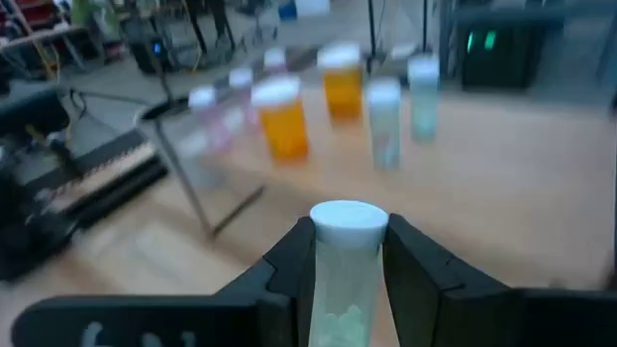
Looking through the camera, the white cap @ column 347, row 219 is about 106 mm away.
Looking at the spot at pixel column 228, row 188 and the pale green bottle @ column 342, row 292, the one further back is the spot at pixel column 228, row 188.
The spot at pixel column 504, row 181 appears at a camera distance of 240 mm.
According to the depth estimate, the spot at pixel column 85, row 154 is 2734 mm from the camera.
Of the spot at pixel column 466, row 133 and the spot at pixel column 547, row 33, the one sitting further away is the spot at pixel column 547, row 33.
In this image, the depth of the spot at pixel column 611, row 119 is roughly 285 mm.
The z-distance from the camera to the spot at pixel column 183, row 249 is 454 mm.
